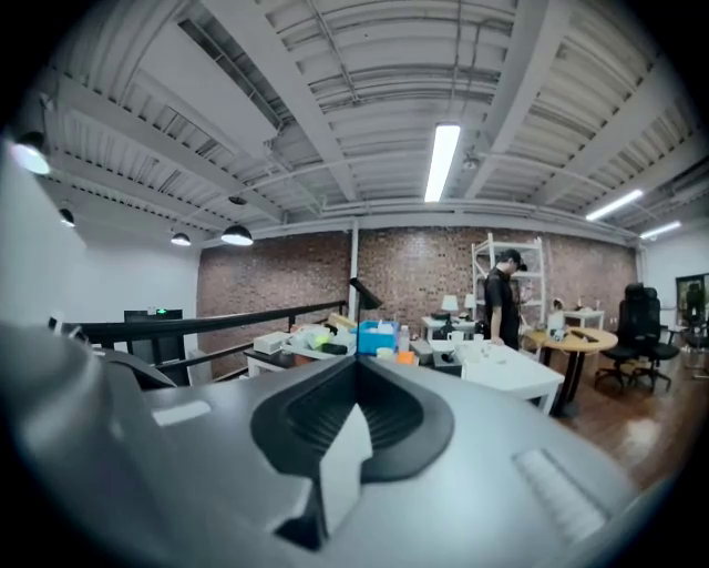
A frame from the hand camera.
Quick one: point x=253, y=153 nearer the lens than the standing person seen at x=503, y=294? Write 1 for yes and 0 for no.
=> 0
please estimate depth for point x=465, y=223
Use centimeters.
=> ~263.9 centimeters.
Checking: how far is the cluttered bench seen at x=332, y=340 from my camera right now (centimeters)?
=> ~91.9 centimeters.
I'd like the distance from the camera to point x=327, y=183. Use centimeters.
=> ~264.9 centimeters.
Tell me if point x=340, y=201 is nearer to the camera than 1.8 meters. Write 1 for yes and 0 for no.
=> 0
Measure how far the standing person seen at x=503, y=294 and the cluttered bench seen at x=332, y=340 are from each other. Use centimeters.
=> ~143.2 centimeters.
